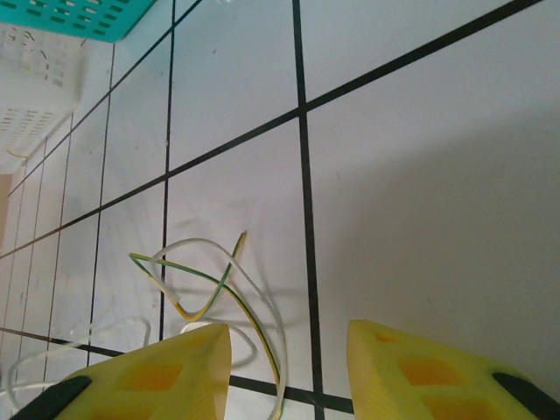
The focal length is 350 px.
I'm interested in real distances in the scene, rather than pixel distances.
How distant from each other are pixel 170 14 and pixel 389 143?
0.193 metres

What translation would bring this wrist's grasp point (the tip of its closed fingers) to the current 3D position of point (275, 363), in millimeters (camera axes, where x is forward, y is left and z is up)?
(29, 4, -19)

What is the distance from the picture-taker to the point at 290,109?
135 millimetres

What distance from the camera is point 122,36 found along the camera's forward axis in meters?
0.271

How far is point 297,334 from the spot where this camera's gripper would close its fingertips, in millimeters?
25

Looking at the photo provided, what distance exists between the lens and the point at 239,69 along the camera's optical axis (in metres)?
0.162

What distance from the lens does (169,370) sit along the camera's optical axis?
0.231 ft

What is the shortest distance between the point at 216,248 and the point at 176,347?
8.0 cm

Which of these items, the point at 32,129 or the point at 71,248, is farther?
the point at 32,129

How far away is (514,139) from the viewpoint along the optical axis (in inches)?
3.19

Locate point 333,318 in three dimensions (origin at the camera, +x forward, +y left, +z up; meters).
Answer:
(0.108, -0.017, -0.033)

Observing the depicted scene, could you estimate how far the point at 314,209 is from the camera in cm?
12.0

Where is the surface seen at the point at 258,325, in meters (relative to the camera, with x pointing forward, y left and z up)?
(0.130, 0.008, -0.042)

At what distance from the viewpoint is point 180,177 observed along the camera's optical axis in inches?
7.30

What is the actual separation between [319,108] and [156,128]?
129 mm

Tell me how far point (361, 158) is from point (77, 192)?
0.935 feet

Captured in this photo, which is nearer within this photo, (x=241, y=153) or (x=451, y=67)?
(x=451, y=67)

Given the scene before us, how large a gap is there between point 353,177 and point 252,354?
7.6cm

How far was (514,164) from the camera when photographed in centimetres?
8.0

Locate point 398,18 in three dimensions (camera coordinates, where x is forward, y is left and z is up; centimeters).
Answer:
(10.7, -3.7, 6.1)

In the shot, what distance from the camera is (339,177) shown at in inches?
4.49

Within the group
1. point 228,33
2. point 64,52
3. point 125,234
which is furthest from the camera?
point 64,52

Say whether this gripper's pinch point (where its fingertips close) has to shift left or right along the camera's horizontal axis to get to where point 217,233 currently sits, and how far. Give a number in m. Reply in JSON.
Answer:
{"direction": "left", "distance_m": 0.030}

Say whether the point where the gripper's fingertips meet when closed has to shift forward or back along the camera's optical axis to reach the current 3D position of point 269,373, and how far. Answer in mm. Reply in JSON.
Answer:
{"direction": "forward", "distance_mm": 30}

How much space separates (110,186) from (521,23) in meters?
0.252

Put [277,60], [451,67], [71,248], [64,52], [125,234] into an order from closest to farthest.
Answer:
[451,67]
[277,60]
[125,234]
[71,248]
[64,52]
